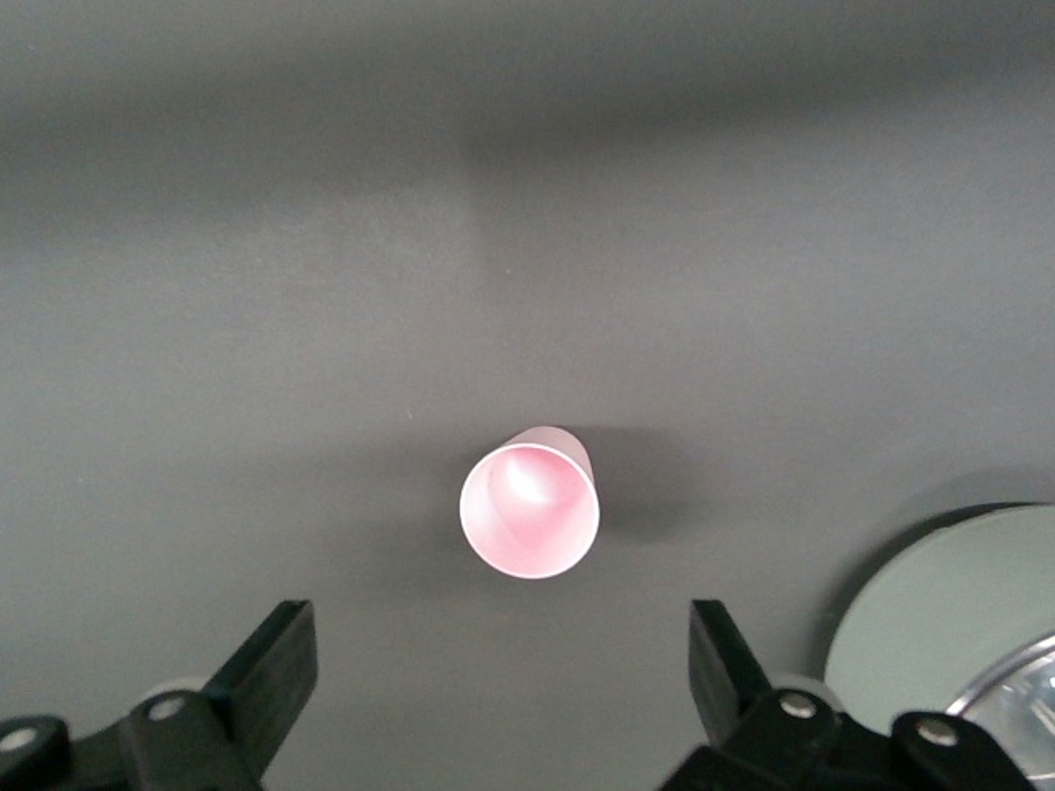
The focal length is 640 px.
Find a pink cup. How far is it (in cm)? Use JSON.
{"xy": [531, 506], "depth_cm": 38.2}
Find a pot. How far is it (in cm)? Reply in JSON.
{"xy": [958, 633], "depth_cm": 30.3}
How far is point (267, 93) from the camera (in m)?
0.403
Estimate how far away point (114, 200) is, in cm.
43.0
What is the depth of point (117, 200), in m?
0.430
